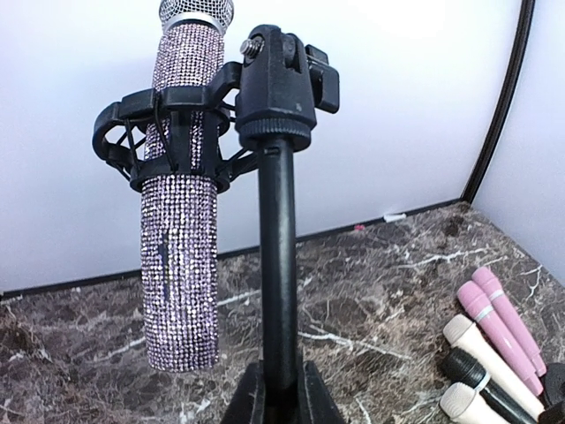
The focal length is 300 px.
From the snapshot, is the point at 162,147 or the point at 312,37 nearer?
the point at 162,147

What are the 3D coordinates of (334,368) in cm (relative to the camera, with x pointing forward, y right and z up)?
(35.0, 7.6, -20.0)

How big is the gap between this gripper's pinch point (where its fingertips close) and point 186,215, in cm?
7.5

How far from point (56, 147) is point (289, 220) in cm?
38.0

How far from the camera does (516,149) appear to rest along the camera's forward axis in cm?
63.8

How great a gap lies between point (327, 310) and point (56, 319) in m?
0.41

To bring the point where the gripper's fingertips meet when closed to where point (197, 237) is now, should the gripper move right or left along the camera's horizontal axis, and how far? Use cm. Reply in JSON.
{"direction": "left", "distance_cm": 3.6}

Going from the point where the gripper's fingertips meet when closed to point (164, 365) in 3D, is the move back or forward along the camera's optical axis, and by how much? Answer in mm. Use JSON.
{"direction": "forward", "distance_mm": 25}

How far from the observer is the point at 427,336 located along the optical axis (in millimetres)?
394

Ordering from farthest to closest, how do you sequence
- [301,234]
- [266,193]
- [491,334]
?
1. [301,234]
2. [491,334]
3. [266,193]

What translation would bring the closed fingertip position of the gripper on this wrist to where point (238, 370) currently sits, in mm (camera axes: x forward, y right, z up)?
(247, -47, -141)

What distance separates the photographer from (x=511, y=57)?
55.8cm

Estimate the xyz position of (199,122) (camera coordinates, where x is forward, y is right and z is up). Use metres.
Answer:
(0.133, -0.035, 0.042)

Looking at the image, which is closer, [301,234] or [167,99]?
[167,99]

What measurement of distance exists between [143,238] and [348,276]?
1.359 ft

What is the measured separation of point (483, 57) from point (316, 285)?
63.7cm

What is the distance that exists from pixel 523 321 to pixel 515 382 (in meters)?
0.13

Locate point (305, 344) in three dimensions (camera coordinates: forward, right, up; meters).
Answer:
(0.378, 0.041, -0.176)

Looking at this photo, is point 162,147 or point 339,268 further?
point 339,268

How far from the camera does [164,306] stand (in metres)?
0.12

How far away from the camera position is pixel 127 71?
30.7 cm

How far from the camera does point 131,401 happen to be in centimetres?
28.1

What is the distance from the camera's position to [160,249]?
0.405 feet

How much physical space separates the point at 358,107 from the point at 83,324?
0.55 metres

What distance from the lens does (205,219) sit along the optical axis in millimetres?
133

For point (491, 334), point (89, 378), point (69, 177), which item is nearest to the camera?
point (89, 378)

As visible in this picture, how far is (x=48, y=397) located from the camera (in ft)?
0.83
